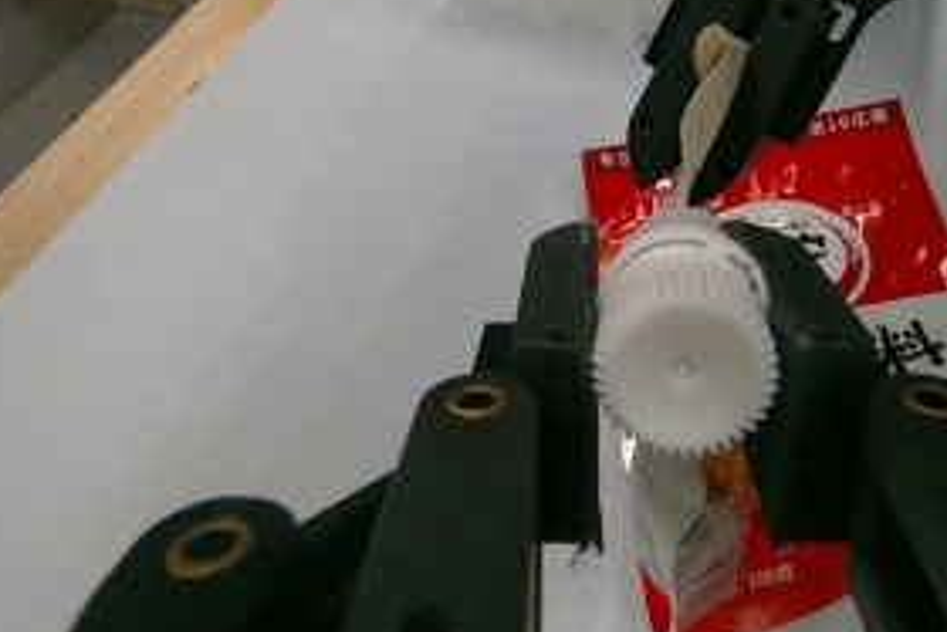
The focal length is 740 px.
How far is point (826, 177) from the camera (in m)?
0.34
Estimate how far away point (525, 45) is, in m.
0.44
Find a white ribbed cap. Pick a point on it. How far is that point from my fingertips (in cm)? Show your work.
Where the fingertips would meet: at (652, 285), depth ≈ 11.2 cm
White ribbed cap: at (688, 363), depth ≈ 7.7 cm
Forward = object depth - fingertip depth = 7.7 - 11.2 = -3.5 cm
Right of the fingertips ≈ 0.0 cm
Down from the fingertips ≈ 0.6 cm
Total distance = sqrt(forward^2 + right^2 + down^2) = sqrt((-3.5)^2 + 0.0^2 + 0.6^2) = 3.6 cm
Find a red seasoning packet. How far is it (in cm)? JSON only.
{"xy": [837, 187], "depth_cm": 34.0}
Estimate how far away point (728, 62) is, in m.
0.11
